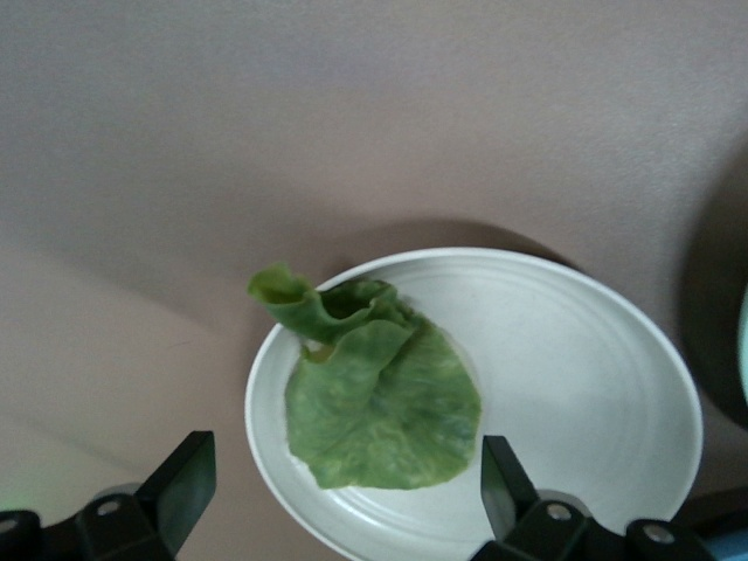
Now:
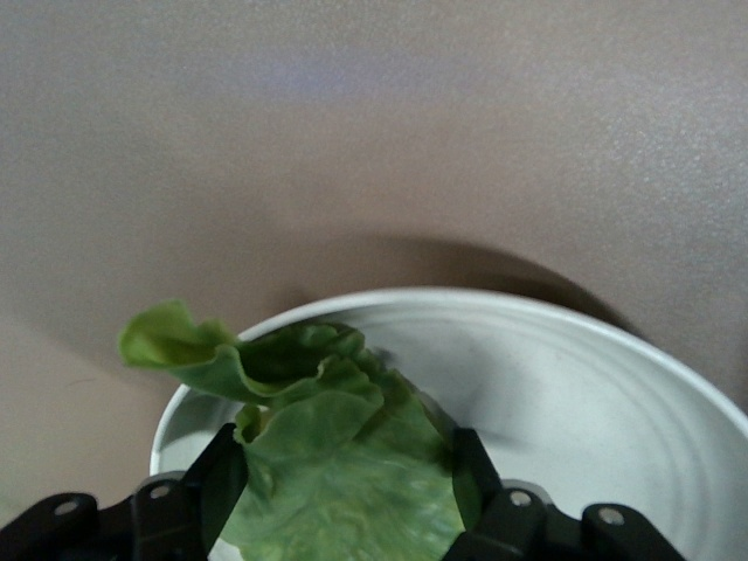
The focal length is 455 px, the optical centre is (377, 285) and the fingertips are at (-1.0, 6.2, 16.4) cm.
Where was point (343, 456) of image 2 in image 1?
[385, 381]
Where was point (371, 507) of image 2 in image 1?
[406, 424]
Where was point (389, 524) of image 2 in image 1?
[421, 433]
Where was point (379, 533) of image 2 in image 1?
[413, 444]
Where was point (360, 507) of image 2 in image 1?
[398, 425]
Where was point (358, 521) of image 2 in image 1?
[397, 436]
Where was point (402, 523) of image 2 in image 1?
[431, 430]
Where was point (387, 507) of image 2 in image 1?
[419, 420]
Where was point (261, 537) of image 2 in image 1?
[325, 452]
